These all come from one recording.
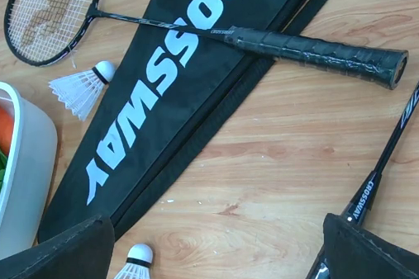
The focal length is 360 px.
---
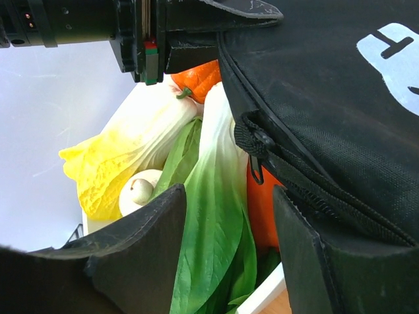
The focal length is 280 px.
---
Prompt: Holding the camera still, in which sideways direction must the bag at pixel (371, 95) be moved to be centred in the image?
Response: Left.

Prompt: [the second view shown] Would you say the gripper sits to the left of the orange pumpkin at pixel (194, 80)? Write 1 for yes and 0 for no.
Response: 0

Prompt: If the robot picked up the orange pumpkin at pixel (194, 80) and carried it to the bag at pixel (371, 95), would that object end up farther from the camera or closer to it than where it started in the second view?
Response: Closer.

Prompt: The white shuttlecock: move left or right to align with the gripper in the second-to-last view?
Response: Right.

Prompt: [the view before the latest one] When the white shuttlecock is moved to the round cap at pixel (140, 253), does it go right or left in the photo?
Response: Right.

